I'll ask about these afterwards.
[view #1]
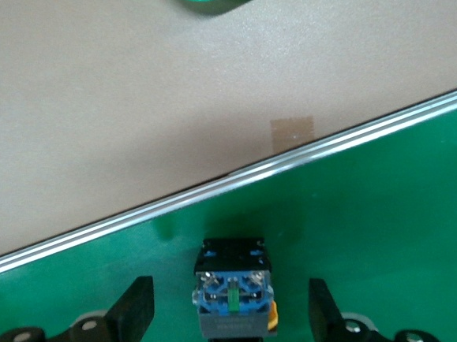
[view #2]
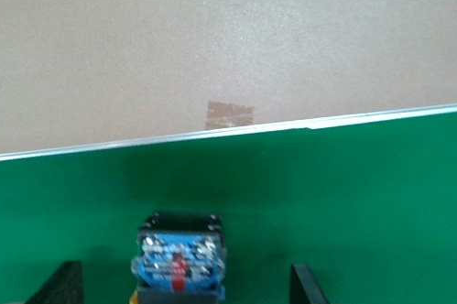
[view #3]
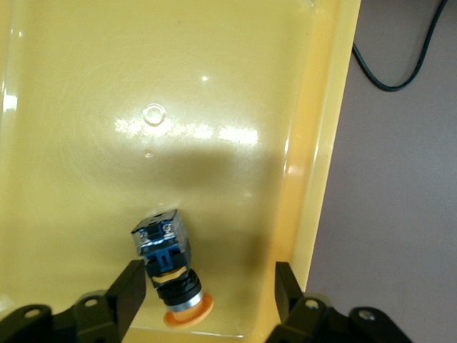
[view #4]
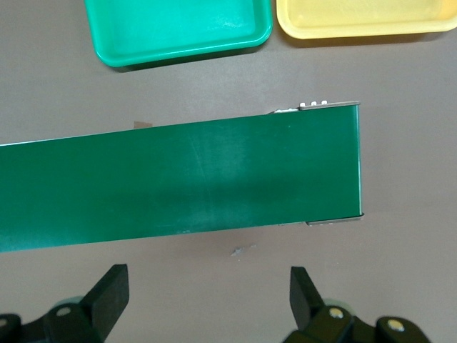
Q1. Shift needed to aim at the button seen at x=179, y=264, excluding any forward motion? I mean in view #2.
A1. 0.002 metres left, 0.016 metres up

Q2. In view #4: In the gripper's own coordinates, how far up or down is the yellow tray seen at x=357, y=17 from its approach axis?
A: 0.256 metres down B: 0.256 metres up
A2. B: 0.256 metres up

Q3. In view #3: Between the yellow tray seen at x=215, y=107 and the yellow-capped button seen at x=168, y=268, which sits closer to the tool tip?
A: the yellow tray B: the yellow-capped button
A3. B: the yellow-capped button

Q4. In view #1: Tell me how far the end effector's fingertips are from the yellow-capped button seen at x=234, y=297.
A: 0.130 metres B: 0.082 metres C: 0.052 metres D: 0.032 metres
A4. D: 0.032 metres

